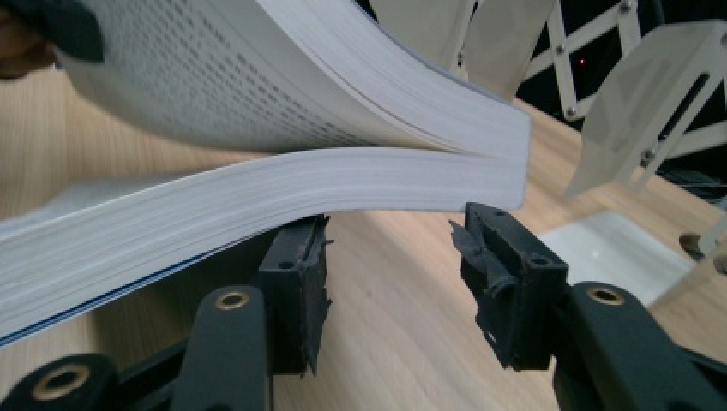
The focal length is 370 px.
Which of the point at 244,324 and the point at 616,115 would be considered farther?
the point at 616,115

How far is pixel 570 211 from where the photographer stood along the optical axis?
1.080ft

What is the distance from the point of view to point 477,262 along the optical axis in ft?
0.29

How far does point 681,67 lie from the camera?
270 mm

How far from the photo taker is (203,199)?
0.08 m

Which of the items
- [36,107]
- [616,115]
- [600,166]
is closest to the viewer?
[616,115]

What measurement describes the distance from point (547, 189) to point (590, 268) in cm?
9.9

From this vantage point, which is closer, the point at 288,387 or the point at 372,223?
the point at 288,387

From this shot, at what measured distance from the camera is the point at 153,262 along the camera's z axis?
9.7 cm

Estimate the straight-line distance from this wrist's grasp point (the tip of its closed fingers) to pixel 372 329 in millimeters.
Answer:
122

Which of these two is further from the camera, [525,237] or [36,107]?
[36,107]

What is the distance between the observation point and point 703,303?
0.858 feet

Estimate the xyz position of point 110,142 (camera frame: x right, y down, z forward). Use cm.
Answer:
(-22.2, -5.5, 32.6)

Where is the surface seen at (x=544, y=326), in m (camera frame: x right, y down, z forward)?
(0.036, 0.024, 0.073)

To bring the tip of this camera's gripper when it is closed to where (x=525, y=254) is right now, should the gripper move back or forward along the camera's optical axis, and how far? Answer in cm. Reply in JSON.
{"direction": "back", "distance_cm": 3.8}

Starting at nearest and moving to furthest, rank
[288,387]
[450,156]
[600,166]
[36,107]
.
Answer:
[450,156]
[288,387]
[600,166]
[36,107]

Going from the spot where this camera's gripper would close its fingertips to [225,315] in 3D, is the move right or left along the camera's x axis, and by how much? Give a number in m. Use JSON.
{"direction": "left", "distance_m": 0.032}

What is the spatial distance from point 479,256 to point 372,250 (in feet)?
0.58

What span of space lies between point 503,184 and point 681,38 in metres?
0.23

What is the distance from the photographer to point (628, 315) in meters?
0.06

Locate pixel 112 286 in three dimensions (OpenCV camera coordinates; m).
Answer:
(-0.065, 0.021, 0.096)

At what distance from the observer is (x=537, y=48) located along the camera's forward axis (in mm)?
391

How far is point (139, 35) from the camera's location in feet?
0.42

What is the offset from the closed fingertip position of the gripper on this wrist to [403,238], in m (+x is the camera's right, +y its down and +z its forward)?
(0.021, 0.018, 0.164)

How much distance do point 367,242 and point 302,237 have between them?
7.31 inches

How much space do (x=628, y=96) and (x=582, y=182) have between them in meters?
0.07

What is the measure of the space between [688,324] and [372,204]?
27.1 centimetres
